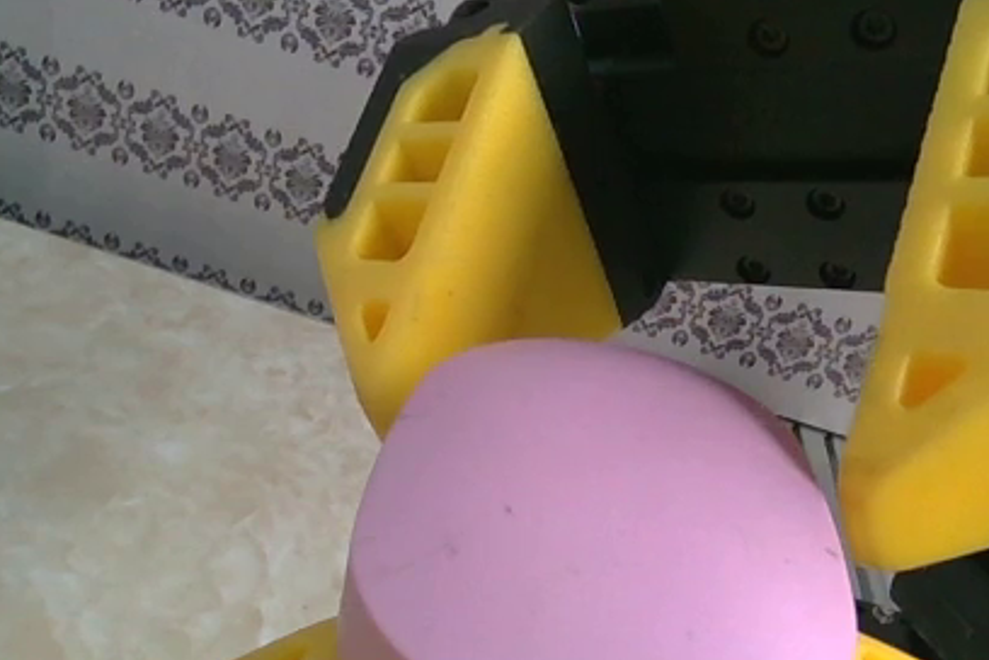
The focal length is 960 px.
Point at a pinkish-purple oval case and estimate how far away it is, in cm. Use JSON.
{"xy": [590, 595], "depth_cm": 6.5}
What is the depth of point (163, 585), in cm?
47.8
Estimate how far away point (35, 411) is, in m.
0.56
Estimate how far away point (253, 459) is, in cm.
57.6
